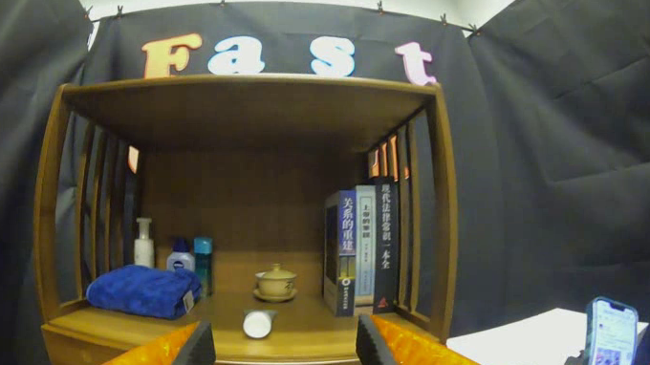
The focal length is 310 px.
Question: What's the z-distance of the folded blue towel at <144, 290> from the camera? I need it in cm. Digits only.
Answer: 46.1

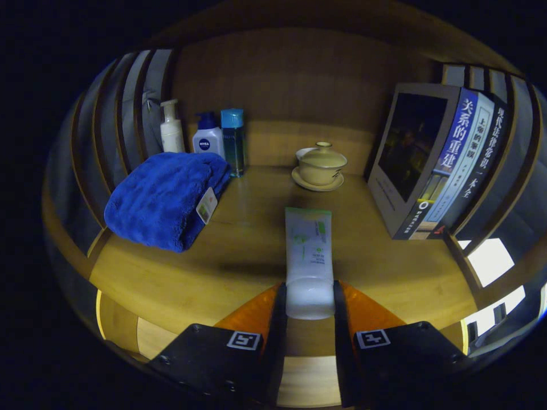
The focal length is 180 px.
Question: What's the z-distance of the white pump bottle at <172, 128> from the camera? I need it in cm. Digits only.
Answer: 34.5

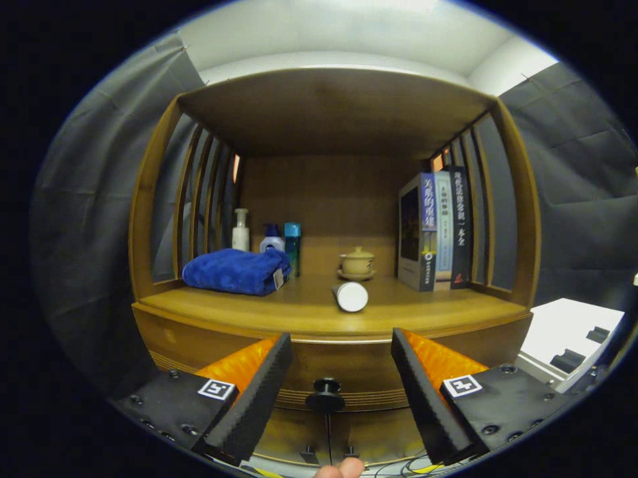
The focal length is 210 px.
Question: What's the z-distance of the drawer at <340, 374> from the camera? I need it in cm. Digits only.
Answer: 19.8

